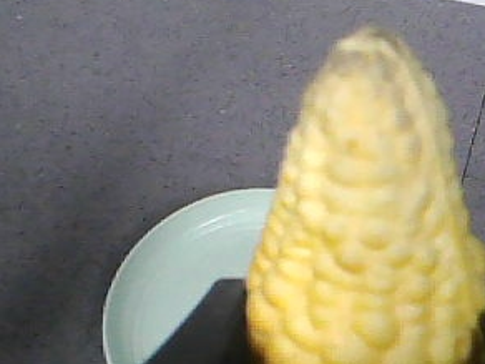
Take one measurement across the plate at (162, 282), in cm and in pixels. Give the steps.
Real span ≈ 15.9 cm
Edge pixels: (103, 334), (270, 190)
Span in the image = √((270 − 103)² + (334 − 190)²) = 221 px
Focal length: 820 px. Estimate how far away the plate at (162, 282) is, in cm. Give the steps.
Depth = focal length × real span / span in the image = 820 × 15.9 / 221 = 59.0 cm
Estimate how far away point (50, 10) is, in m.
0.816
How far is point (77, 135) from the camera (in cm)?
70.7
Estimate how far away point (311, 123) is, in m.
0.101
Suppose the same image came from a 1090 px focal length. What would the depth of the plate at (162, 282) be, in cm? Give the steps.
Depth = focal length × real span / span in the image = 1090 × 15.9 / 221 = 78.4 cm
